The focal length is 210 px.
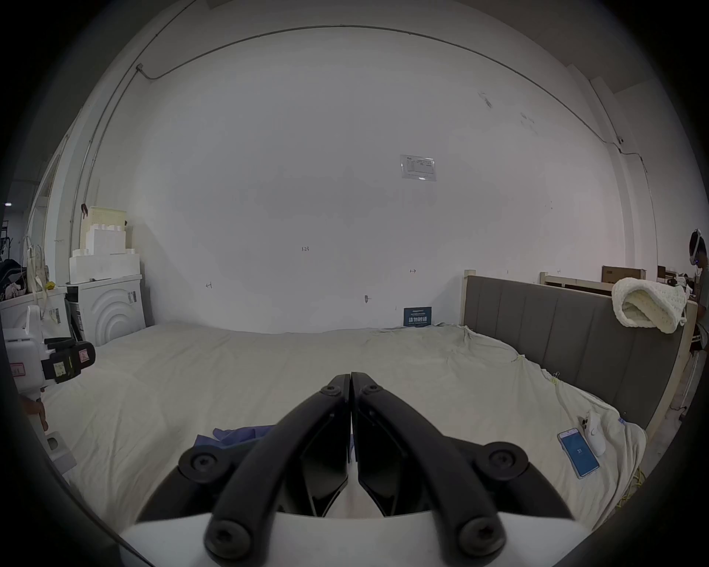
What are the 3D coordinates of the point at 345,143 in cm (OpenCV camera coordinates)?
(-5.7, -84.4, 108.5)

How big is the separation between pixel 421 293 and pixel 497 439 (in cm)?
94.6

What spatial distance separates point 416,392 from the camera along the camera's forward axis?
0.547 metres

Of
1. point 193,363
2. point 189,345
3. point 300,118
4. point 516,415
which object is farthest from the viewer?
point 300,118

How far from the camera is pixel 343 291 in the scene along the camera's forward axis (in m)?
1.176

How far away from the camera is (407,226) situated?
1.161 metres

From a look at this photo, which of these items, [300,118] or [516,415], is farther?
[300,118]

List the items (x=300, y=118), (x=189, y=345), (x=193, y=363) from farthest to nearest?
(x=300, y=118)
(x=189, y=345)
(x=193, y=363)

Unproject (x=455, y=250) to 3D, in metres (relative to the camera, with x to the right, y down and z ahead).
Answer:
(0.619, -0.205, 1.192)

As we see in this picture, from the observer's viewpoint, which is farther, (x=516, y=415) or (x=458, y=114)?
(x=458, y=114)

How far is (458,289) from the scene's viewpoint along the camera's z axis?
47.98 inches

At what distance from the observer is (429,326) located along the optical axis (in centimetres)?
112.1

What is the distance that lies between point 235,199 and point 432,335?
1.355m

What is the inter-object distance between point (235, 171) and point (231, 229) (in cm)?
37.8

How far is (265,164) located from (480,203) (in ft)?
4.547

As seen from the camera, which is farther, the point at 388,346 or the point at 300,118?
the point at 300,118

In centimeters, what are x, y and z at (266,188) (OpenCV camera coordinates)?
(-52.1, -56.3, 108.7)

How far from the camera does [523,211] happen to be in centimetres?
118.6

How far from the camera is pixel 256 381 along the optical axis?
1.950ft

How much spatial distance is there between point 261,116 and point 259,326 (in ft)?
4.544

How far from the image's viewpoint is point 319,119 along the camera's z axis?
3.449ft

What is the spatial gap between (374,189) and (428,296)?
707 millimetres

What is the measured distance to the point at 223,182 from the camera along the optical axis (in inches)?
41.68
